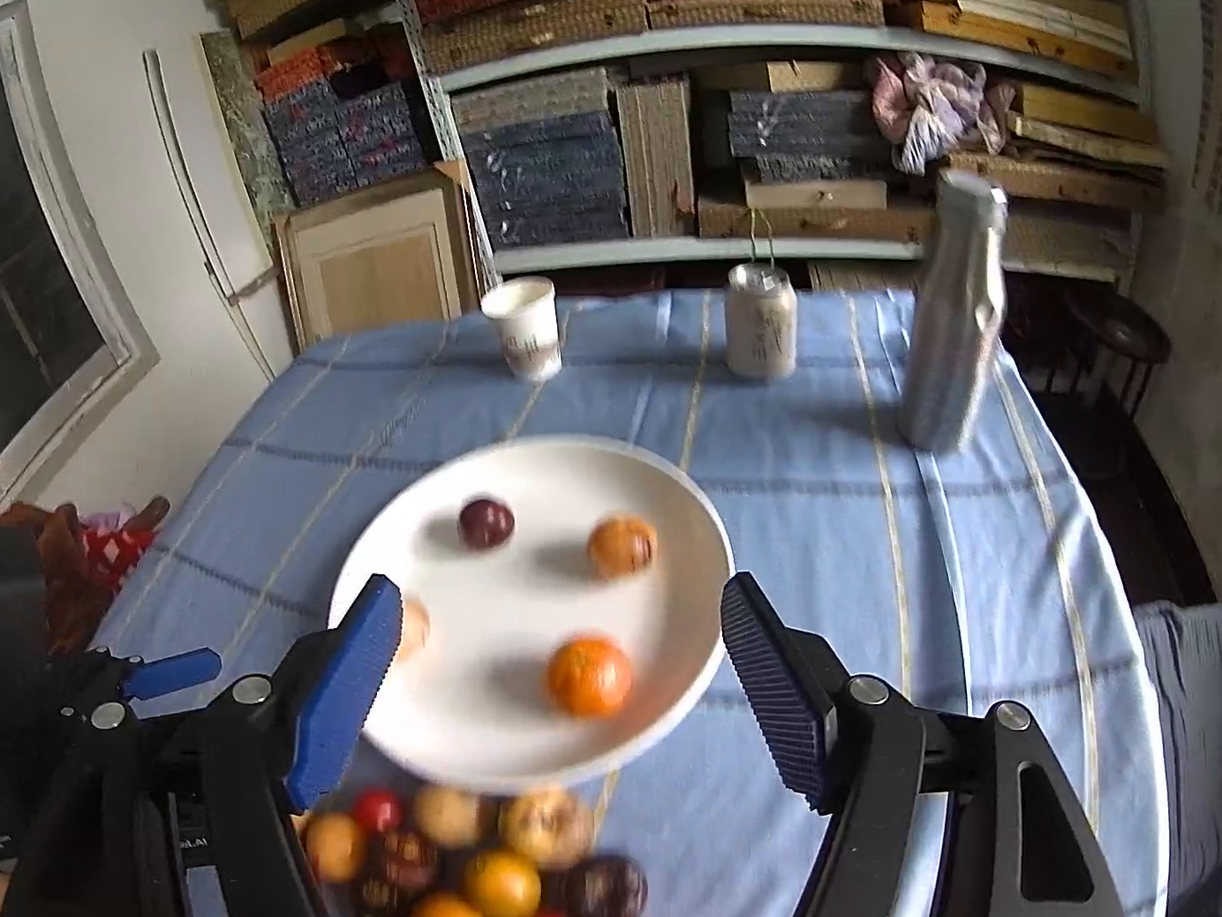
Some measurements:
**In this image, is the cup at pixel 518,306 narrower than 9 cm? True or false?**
true

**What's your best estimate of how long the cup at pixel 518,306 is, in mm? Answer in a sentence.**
The length of the cup at pixel 518,306 is about 105 mm.

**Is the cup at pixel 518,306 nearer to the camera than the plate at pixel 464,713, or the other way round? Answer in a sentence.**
Looking at the plate at pixel 464,713 and the cup at pixel 518,306, the camera sits closer to the plate.

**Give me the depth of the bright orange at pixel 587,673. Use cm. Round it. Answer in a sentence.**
The estimated depth of the bright orange at pixel 587,673 from the camera is 25 cm.

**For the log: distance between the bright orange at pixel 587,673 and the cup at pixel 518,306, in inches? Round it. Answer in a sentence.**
The distance from the bright orange at pixel 587,673 to the cup at pixel 518,306 is 15 in.

